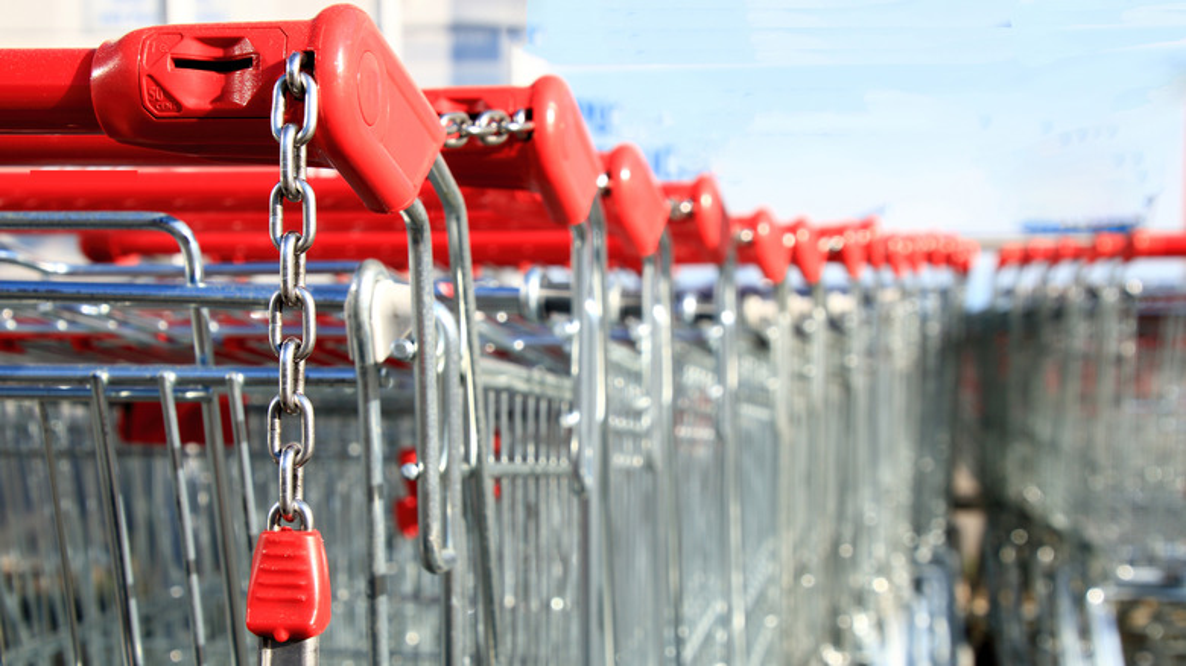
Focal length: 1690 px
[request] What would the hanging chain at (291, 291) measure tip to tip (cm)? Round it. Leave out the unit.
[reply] 17
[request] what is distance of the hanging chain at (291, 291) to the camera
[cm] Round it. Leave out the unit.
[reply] 60
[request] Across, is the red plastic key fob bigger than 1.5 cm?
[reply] yes
